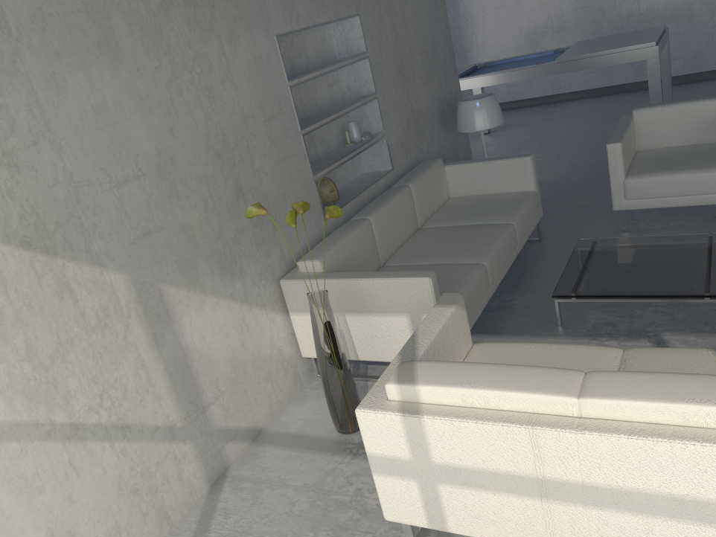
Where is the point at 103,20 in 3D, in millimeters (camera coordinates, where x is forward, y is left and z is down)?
(2383, 919, -897)

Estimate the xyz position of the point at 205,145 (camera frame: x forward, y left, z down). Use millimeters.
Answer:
(2823, 655, -527)

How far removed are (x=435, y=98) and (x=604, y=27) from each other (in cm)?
420

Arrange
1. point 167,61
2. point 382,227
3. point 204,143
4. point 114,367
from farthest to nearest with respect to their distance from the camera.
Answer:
point 382,227
point 204,143
point 167,61
point 114,367

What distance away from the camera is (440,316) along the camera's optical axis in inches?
96.3

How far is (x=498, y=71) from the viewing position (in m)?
6.87

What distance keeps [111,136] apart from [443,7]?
3.55 m

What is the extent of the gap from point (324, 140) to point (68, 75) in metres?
1.95

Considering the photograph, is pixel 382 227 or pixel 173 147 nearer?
pixel 173 147

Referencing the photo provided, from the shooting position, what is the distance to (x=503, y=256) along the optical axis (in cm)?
361

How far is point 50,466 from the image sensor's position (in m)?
2.16

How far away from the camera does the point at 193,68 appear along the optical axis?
2.77 meters

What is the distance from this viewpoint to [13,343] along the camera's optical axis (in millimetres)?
2060

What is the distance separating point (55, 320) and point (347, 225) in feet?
5.59

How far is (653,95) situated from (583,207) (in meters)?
1.84

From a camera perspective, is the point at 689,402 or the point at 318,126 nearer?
the point at 689,402

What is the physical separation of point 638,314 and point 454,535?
1.63 meters

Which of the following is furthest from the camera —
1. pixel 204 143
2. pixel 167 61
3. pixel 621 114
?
pixel 621 114

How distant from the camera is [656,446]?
1590mm

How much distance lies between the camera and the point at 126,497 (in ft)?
7.96

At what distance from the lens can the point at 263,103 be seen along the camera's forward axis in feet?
10.4

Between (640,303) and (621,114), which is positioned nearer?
(640,303)

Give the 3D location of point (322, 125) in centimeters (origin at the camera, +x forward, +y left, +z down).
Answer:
(362, 19, -79)
